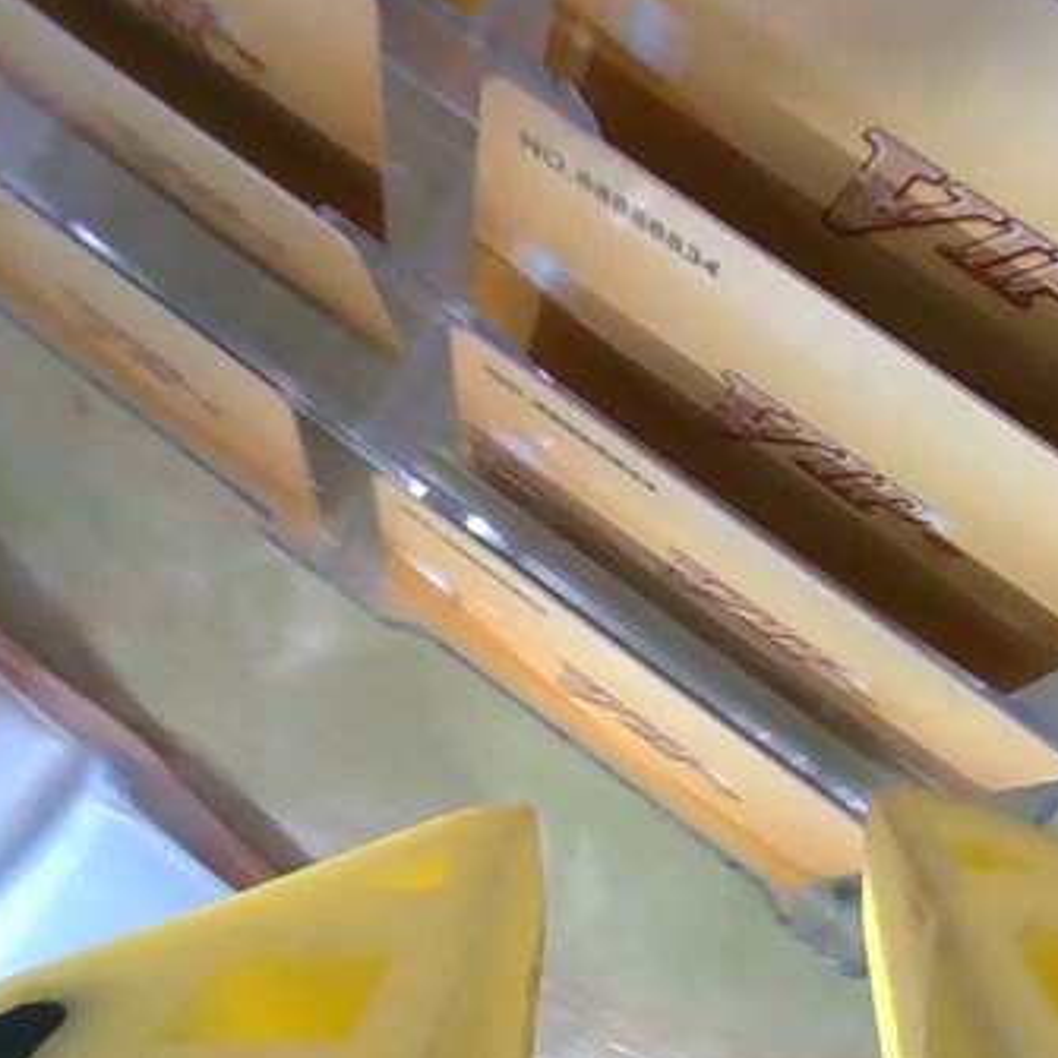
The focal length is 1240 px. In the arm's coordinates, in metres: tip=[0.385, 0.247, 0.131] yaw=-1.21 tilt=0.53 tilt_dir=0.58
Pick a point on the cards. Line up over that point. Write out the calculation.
Cards: at (923, 210)
Spot straight below the gripper: (769, 676)
Offset right in the picture ~ 0.019 m
Offset up in the picture ~ 0.054 m
Picture right, in the arm's axes = (cos(yaw), sin(yaw)) = (cos(-1.21), sin(-1.21)) = (0.353, -0.936)
Picture up, in the arm's axes = (-sin(yaw), cos(yaw)) = (0.936, 0.353)
Move = offset right * picture right + offset up * picture up = 0.019 * (0.353, -0.936) + 0.054 * (0.936, 0.353) = (0.057, 0.001) m
Target = tip + move = (0.385, 0.247) + (0.057, 0.001) = (0.442, 0.248) m
Length of the move = sqrt(0.057**2 + 0.001**2) = 0.057 m
Lined up to begin with (within 0.02 m)? 0.057 >= 0.02, so no
